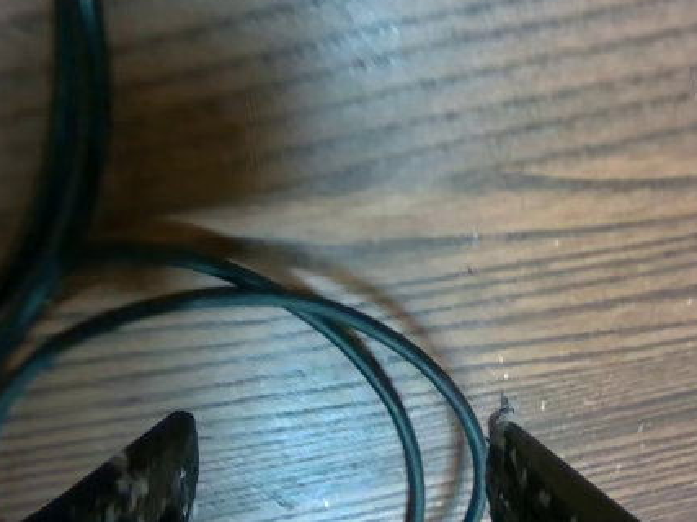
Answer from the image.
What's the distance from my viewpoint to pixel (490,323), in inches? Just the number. 5.3
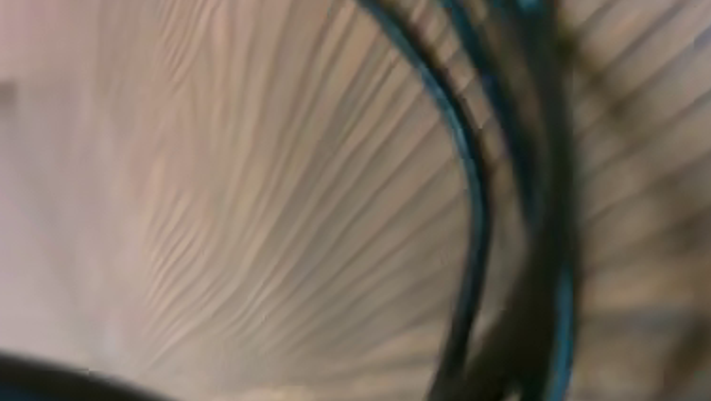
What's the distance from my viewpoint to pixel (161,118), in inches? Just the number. 11.0
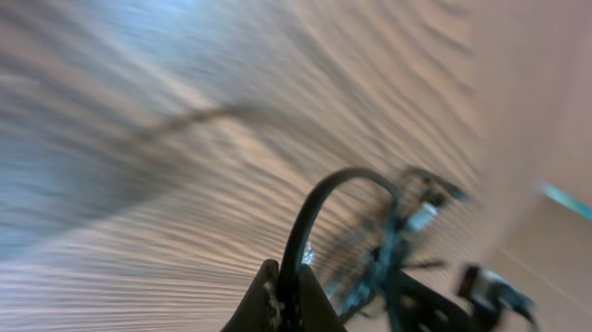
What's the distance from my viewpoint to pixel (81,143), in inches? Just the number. 3.7
